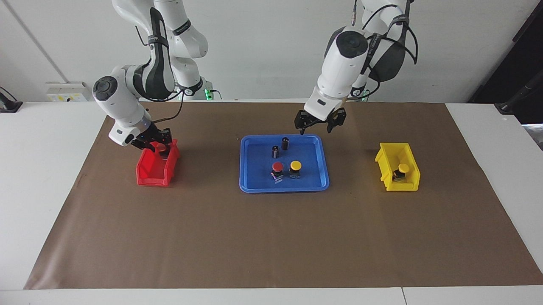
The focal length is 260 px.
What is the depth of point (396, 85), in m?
2.009
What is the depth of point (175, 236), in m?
0.867
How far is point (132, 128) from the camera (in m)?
0.782
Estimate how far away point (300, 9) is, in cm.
150.3
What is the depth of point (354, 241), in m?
0.870
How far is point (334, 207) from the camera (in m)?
0.941
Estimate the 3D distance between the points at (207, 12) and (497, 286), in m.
1.766
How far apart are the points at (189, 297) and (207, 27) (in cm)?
144.0
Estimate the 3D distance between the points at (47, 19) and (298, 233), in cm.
182.0
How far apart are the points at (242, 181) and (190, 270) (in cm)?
33.5
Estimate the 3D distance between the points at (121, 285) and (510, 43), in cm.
251.4
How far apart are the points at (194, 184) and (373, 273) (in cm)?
68.4
